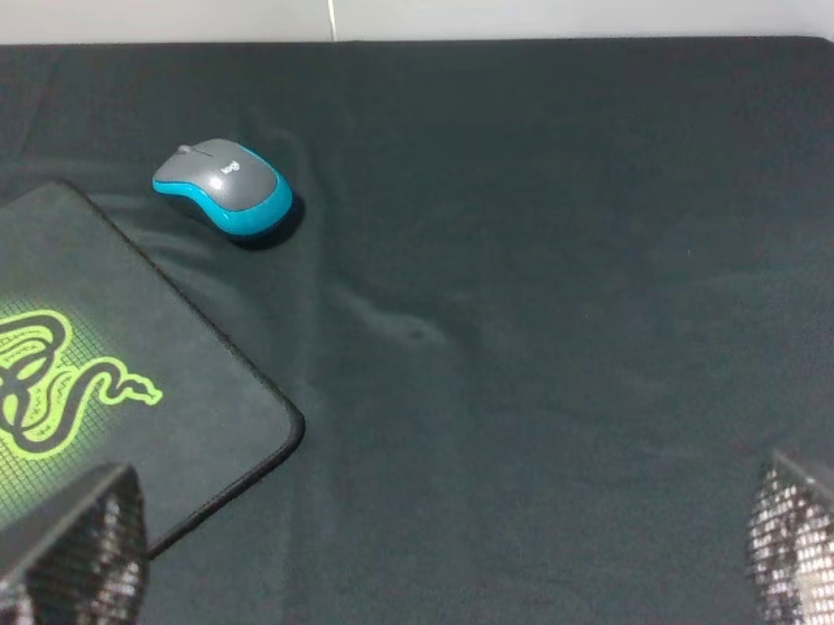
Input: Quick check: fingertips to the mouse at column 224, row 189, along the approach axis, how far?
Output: 0.358 meters
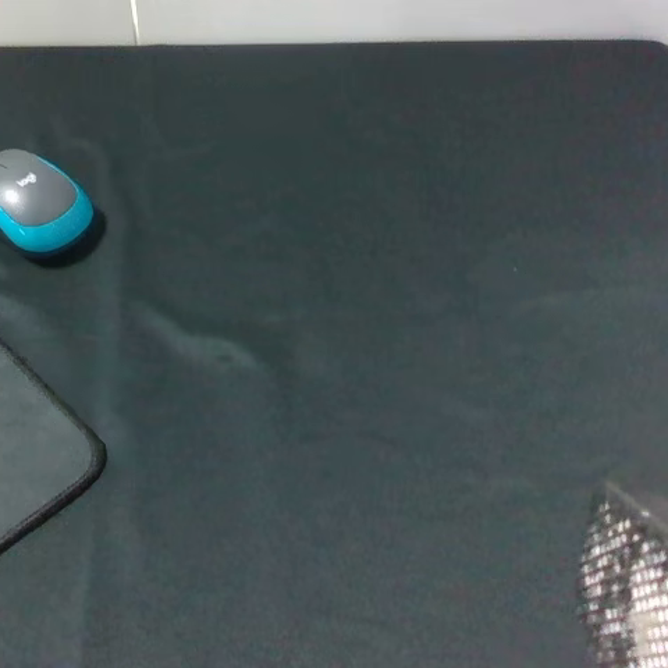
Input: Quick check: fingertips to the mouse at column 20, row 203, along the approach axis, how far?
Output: 0.358 meters
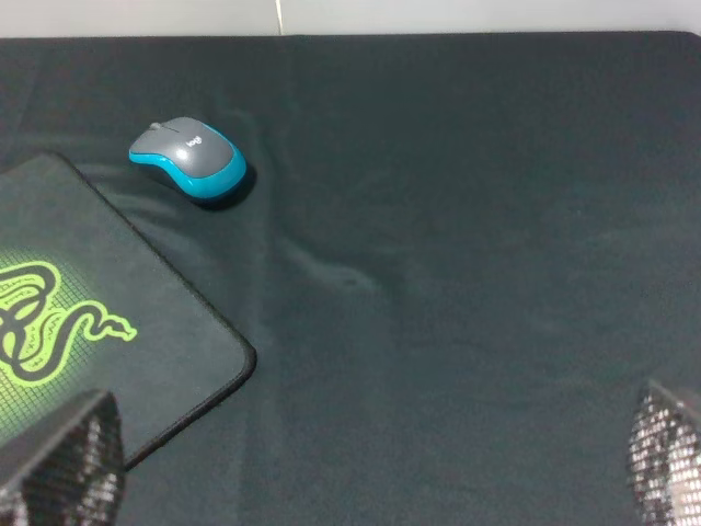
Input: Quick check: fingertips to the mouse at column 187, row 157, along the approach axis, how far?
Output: 0.360 meters
